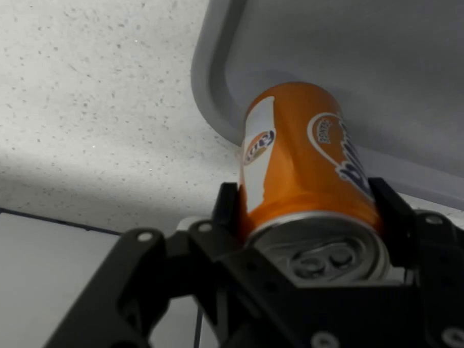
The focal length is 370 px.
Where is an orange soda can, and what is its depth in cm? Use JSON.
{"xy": [309, 219], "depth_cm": 12.9}
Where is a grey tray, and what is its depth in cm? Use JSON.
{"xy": [429, 53], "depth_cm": 22.6}
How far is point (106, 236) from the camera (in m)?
0.36
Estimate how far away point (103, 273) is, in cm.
9.8
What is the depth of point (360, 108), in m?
0.26
